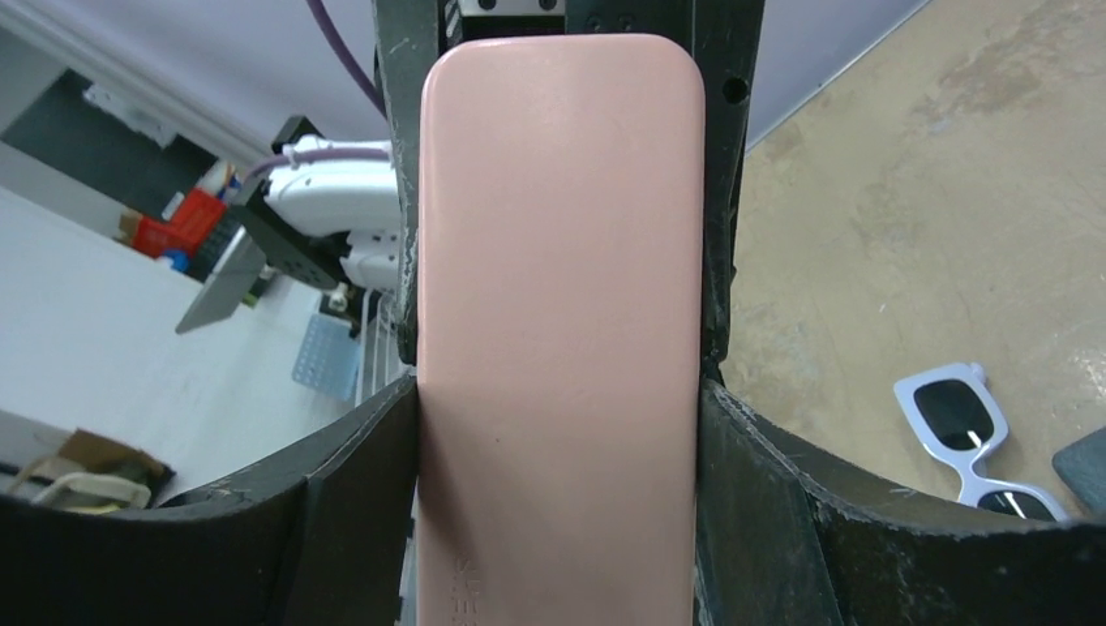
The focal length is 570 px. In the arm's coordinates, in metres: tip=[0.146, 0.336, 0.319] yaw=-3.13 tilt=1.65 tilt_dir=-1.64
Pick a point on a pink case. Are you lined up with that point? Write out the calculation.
Pink case: pixel (562, 181)
Spot straight below the gripper: below the image
Offset right in the image ~ 0.044 m
Offset up in the image ~ 0.017 m
Image right, in the arm's axes = (cos(yaw), sin(yaw)) = (cos(-3.13), sin(-3.13)) = (-1.000, -0.012)
Image up, in the arm's axes = (-sin(yaw), cos(yaw)) = (0.012, -1.000)
Move = offset right * image right + offset up * image up = 0.044 * (-1.000, -0.012) + 0.017 * (0.012, -1.000) = (-0.044, -0.018) m
Target = tip + move = (0.146, 0.336) + (-0.044, -0.018) = (0.102, 0.318) m
Distance to move = sqrt((-0.044)**2 + (-0.018)**2) = 0.048 m
Lined up (within 0.02 m)? 0.048 >= 0.02, so no
